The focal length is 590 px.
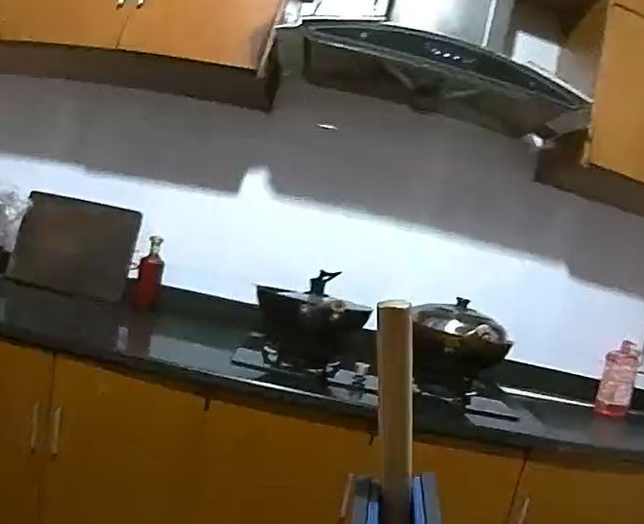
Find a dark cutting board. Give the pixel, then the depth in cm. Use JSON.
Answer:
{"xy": [73, 245], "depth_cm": 176.9}

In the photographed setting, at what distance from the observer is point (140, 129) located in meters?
1.844

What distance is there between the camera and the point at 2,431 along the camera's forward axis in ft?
4.102

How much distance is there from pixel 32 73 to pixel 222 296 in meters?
1.020

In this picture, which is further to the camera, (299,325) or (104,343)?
(299,325)

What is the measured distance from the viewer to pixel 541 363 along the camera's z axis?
185.5 cm

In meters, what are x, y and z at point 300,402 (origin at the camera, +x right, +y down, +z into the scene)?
(-0.050, 0.304, 1.272)

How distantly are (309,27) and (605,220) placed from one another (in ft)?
3.881

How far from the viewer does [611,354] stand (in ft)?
5.830

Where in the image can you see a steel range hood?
(446, 27)

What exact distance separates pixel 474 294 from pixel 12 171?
1.607 meters

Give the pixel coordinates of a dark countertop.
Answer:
(206, 344)

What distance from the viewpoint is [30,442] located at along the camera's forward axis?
1252 millimetres

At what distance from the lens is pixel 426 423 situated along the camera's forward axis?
1.278m

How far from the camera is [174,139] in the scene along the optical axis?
1845 millimetres

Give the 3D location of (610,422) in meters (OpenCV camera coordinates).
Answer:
(0.868, 0.471, 1.590)

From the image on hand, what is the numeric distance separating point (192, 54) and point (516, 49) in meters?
1.090

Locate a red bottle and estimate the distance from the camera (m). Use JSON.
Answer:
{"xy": [148, 277], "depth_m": 1.764}

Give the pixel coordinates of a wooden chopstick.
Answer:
(395, 392)

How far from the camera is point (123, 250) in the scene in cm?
179.0

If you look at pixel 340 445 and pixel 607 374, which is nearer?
pixel 340 445

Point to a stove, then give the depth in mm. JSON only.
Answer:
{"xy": [291, 366], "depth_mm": 1451}

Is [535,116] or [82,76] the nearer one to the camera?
[535,116]
